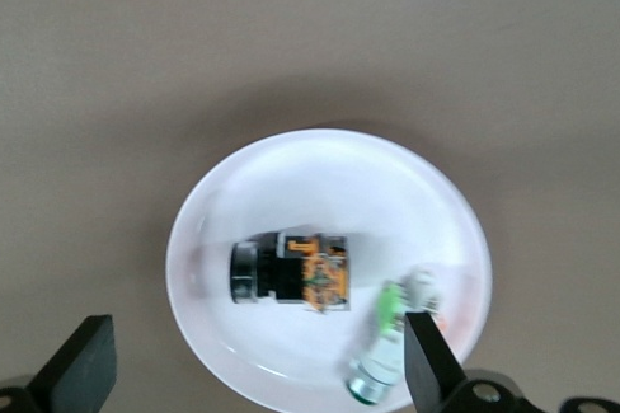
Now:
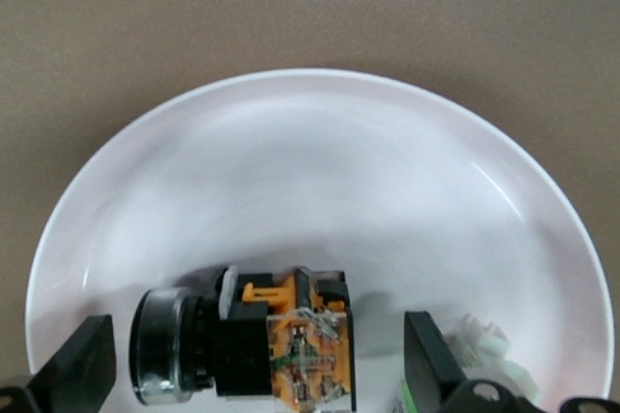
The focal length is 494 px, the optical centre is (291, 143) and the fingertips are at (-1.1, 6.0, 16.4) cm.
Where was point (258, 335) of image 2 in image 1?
[296, 266]
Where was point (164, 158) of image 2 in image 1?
[245, 171]
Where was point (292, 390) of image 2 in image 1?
[315, 297]
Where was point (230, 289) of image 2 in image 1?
[282, 243]
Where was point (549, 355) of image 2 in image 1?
[456, 285]
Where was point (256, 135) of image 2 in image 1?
[297, 159]
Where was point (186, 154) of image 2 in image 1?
[257, 168]
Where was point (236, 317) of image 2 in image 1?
[286, 257]
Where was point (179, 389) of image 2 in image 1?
[255, 295]
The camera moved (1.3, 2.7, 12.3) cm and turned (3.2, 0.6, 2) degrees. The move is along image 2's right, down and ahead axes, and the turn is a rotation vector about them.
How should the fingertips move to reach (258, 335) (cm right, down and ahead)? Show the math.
Match in image 1: (296, 266)
Lens distortion: small
Corrected for the turn = (296, 266) rotated by (-3.2, -0.6, -2) degrees = (296, 296)
Parallax in y = 296 - 335 = -39 px
Pixels from centre = 296 - 143 = 153 px
Depth = (focal length * move down - pixels from centre * move ahead) / parallax = (494 * 2.7 - 153 * 12.3) / (-39) = (1333.8 - 1881.9) / (-39) = -548.1 / (-39) = 14.1 cm
Right of the camera = (x - centre x) * depth / focal length = (258 - 291) * 14.1 / 494 = -0.9 cm
Down from the camera = (y - centre y) * depth / focal length = (335 - 143) * 14.1 / 494 = 5.5 cm
Offset = (right, down, depth) - fingertips = (-0.9, 5.5, 14.1) - (-1.1, 6.0, 16.4) = (0.2, -0.5, -2.3) cm
If I closed now, would that point be between the fingertips? yes
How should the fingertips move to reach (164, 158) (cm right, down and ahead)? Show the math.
Match in image 1: (245, 171)
Lens distortion: small
Corrected for the turn = (245, 171) rotated by (-3.2, -0.6, -2) degrees = (241, 201)
Parallax in x = 241 - 164 = 77 px
Pixels from centre = 241 - 291 = -50 px
Depth = (focal length * move right - pixels from centre * move ahead) / parallax = (494 * 1.3 - (-50) * 12.3) / 77 = (642.2 - (-615)) / 77 = 1257.2 / 77 = 16.3 cm
Right of the camera = (x - centre x) * depth / focal length = (164 - 291) * 16.3 / 494 = -4.2 cm
Down from the camera = (y - centre y) * depth / focal length = (158 - 143) * 16.3 / 494 = 0.5 cm
Offset = (right, down, depth) - fingertips = (-4.2, 0.5, 16.3) - (-1.1, 6.0, 16.4) = (-3.1, -5.5, -0.1) cm
If I closed now, would that point be between the fingertips? no
